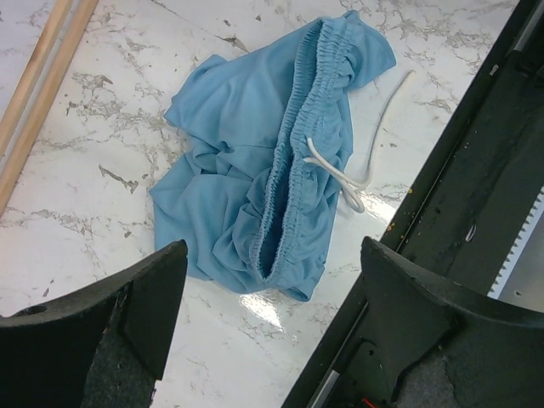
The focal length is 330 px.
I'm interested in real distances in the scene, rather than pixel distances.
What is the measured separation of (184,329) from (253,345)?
88mm

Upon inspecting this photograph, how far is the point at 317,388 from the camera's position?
40.1cm

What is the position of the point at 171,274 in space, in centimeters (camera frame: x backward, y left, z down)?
(-12.7, 4.0, 2.7)

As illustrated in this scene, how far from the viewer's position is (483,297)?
8.3 cm

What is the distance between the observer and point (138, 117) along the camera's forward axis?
0.455 meters

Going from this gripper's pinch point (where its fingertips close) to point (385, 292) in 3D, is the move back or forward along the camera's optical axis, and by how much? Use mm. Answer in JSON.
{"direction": "back", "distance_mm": 36}

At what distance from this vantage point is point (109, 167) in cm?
44.6

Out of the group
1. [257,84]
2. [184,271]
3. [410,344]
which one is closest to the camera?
[410,344]

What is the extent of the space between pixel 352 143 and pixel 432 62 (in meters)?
0.165

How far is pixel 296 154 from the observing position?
36.1 cm

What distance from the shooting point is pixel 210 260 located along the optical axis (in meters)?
0.387

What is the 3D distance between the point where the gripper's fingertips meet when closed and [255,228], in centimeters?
22.7

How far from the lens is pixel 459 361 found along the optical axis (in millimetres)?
68

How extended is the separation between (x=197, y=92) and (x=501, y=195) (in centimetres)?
40.9

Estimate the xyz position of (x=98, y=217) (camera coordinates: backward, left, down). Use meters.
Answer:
(-0.437, 0.236, 0.016)

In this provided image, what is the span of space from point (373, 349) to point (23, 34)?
0.646 m

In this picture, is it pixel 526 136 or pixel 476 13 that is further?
pixel 476 13

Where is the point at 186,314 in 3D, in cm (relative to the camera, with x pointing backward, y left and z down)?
(-41.6, 11.3, 13.6)

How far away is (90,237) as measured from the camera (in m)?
0.434

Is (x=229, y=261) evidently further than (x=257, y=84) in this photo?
No

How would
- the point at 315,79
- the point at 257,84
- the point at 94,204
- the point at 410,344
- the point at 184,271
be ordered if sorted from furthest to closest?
the point at 94,204 > the point at 257,84 > the point at 315,79 > the point at 184,271 > the point at 410,344

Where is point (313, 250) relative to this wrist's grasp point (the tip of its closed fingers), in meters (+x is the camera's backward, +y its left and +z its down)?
(-0.228, -0.043, 0.032)

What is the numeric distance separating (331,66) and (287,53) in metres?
0.082

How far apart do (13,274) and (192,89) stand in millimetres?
336

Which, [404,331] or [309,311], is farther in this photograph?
[309,311]

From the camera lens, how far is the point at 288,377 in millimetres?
402

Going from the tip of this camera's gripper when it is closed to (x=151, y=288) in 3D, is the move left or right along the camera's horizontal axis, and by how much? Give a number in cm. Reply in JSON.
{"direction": "left", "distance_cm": 3.9}
